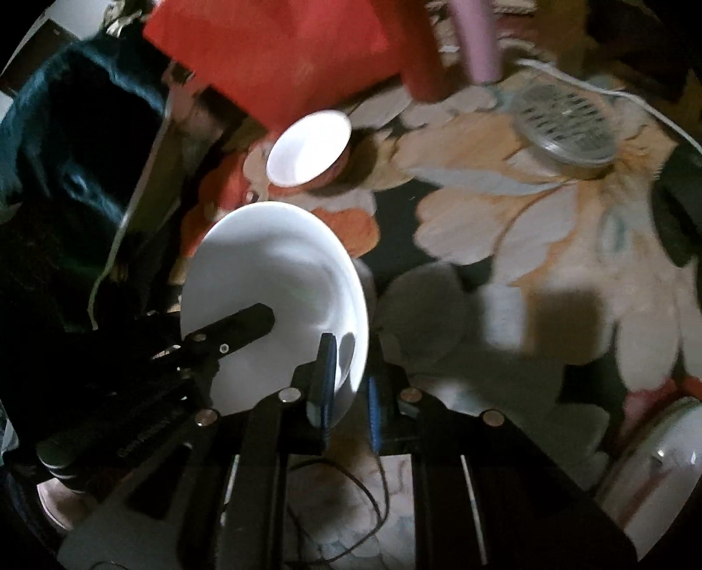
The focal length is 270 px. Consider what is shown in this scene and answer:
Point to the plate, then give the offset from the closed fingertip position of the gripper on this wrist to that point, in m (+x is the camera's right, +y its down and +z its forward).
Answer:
(272, 272), offset (-0.042, -0.040, 0.018)

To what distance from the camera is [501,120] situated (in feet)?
0.814

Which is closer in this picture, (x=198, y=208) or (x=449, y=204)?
(x=449, y=204)

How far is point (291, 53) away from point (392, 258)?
0.289 meters

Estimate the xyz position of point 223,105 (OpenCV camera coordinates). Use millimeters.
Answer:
(-337, -477, 568)

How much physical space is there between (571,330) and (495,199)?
148mm

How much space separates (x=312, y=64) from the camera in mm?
267

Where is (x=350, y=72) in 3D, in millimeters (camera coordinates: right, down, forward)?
(5, -282, 289)

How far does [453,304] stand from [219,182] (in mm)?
439

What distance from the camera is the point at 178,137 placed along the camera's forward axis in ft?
1.398

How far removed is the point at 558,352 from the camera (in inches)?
6.82

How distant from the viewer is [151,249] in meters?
0.488

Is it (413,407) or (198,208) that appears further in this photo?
(198,208)

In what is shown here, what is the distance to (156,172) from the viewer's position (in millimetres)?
403

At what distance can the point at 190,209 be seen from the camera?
0.453 metres

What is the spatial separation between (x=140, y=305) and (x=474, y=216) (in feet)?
2.040

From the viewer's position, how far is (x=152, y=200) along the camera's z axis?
17.09 inches

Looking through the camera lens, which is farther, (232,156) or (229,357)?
(232,156)
